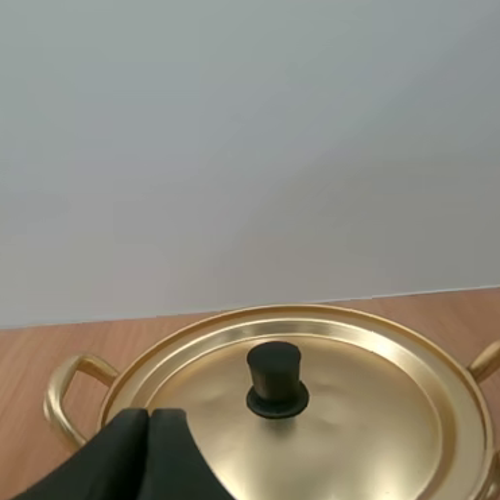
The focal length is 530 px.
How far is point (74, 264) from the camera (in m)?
0.425
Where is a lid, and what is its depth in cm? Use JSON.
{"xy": [344, 430], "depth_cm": 21.2}
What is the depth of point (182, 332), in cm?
28.3
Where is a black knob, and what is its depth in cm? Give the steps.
Position in the image: (278, 394)
Endpoints: (277, 341), (277, 418)
Apparent size = 418 − 341 = 77 px
Real size ≈ 3.2 cm
Depth = focal length × real size / apparent size = 530 × 3.2 / 77 = 22.0 cm
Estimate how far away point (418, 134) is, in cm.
36.5
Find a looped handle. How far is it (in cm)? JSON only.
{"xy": [84, 363], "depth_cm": 25.1}
